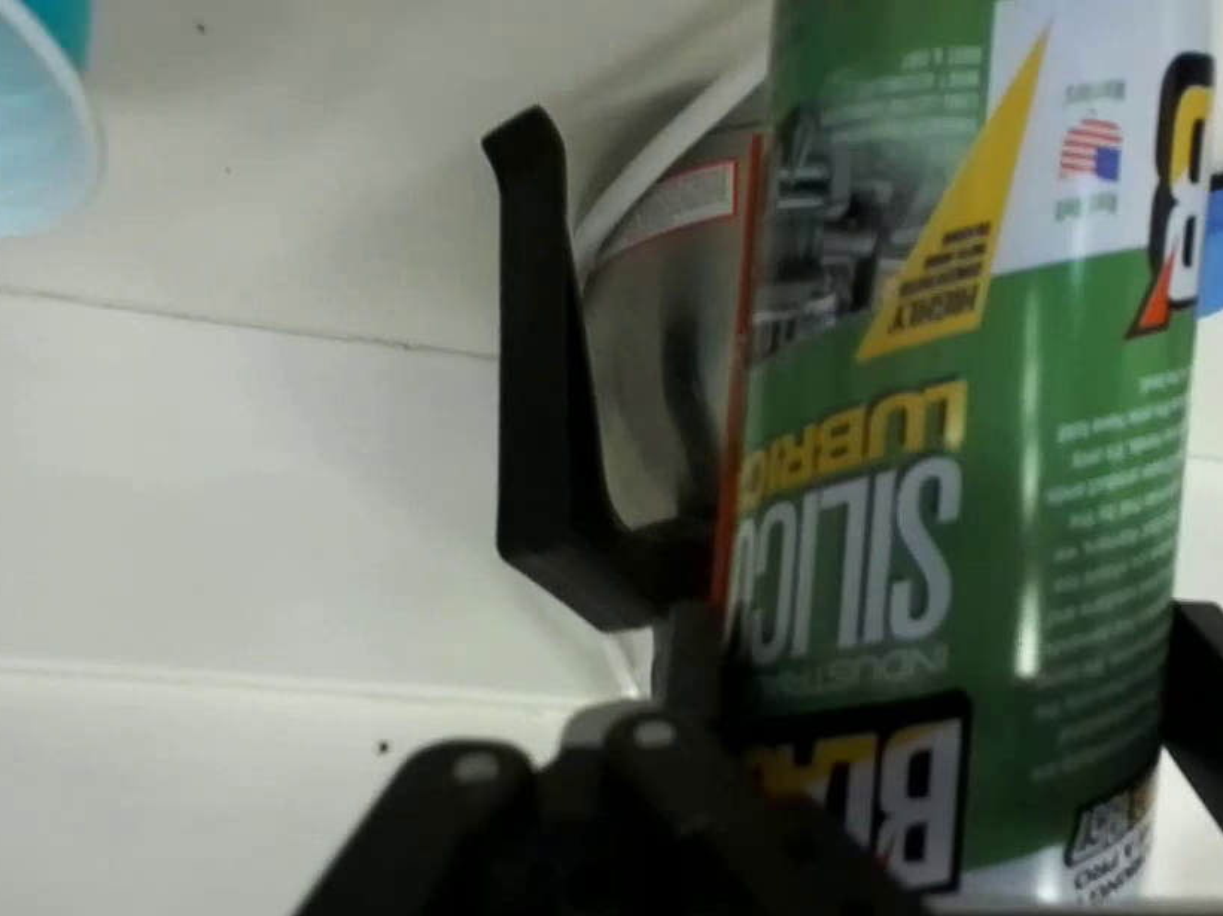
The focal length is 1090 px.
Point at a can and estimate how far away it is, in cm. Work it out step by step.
Location: (949, 530)
Edges: (739, 417), (1182, 456)
Size in pixels = sqrt((1182 - 739)^2 + (456 - 417)^2) = 445 px
Physical size ≈ 5.7 cm
Distance from the camera = focal length * physical size / size in pixels = 1090 * 5.7 / 445 = 14.0 cm
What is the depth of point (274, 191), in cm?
38.2
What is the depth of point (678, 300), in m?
0.314
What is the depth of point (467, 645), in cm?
44.8
